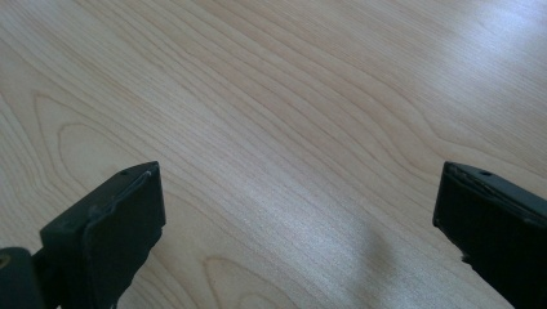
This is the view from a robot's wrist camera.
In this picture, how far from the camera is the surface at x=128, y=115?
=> 14.4 centimeters
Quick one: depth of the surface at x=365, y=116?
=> 15.0 centimeters
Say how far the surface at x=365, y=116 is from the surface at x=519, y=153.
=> 7.9 centimeters
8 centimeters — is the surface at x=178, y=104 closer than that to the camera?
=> no
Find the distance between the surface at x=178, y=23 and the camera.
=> 18.0 centimeters
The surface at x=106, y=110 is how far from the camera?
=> 14.5 centimeters
